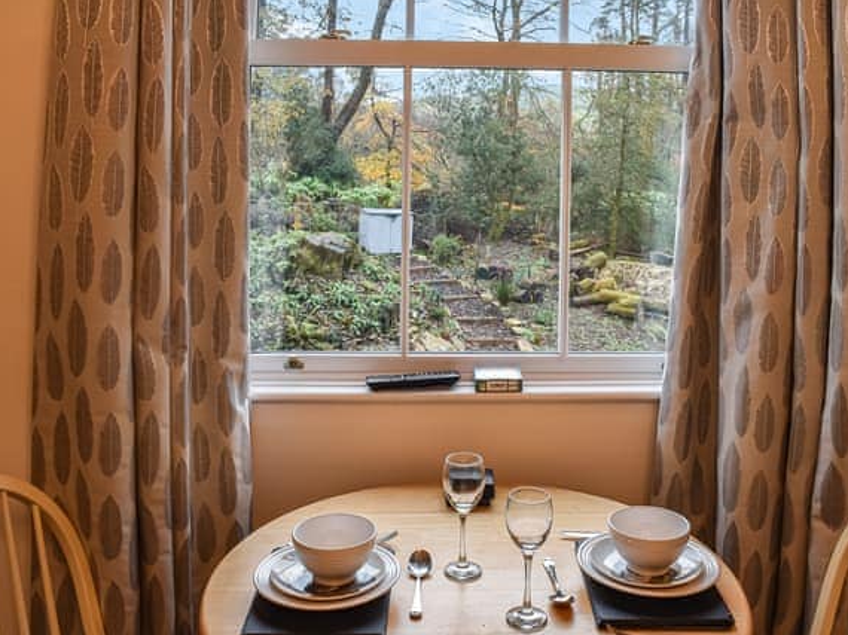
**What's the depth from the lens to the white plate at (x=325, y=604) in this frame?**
1.73m

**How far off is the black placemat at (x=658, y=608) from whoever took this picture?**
1.76m

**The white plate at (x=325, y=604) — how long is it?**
0.22m

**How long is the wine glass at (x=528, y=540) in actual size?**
0.21m

